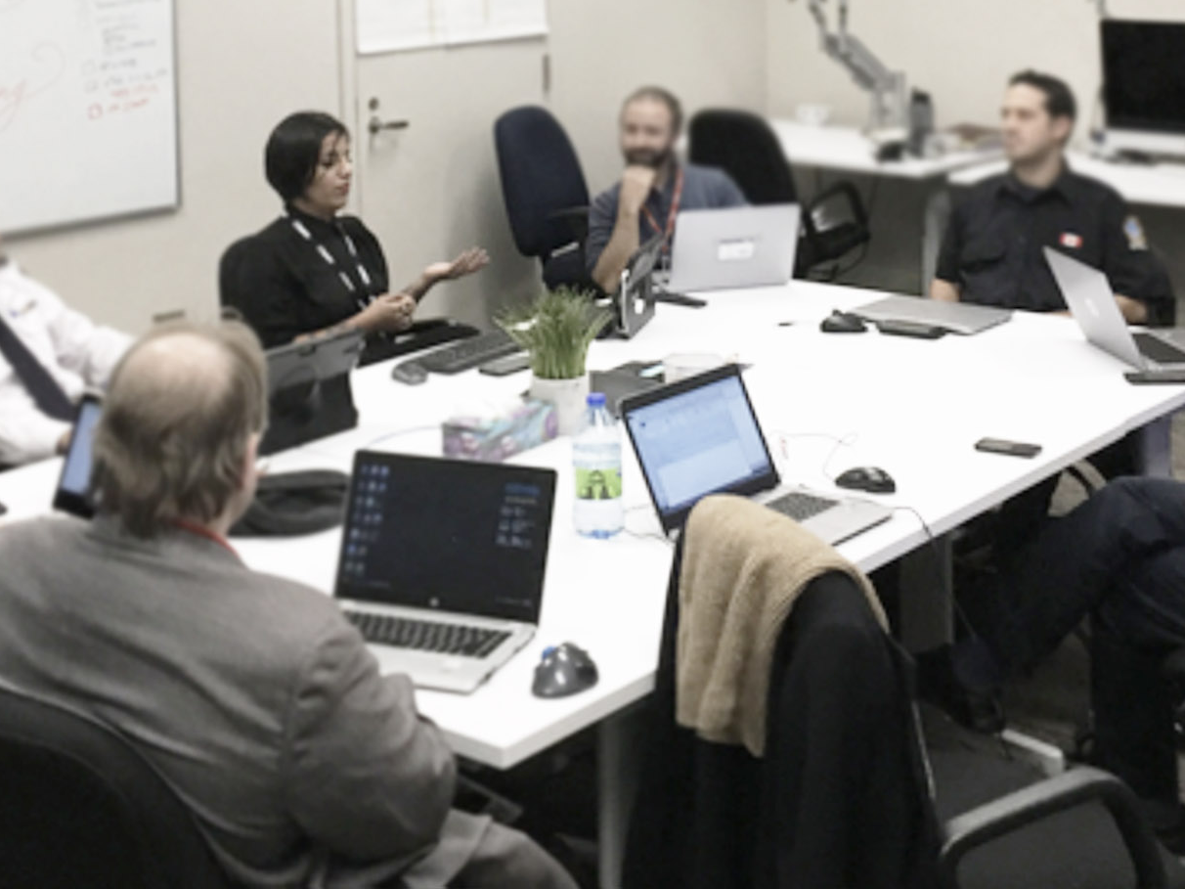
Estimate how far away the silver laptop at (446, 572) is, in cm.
258.0
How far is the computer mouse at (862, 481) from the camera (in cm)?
316.0
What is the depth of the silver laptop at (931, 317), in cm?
434.4
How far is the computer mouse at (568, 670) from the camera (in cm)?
242.0
